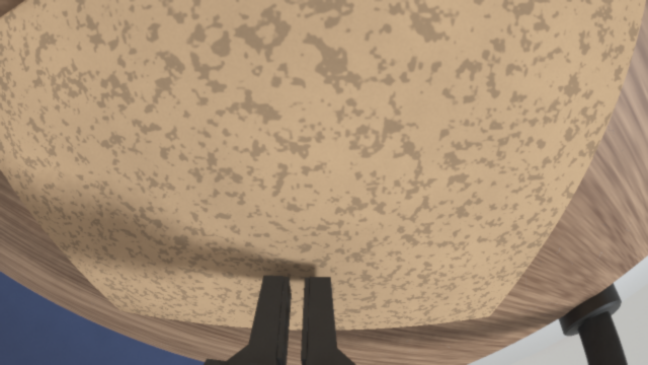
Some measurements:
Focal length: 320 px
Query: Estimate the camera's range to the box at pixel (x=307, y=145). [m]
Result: Looks like 0.086 metres.
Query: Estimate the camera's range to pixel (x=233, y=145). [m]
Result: Looks like 0.086 metres.
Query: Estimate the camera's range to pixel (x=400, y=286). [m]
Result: Looks like 0.136 metres.
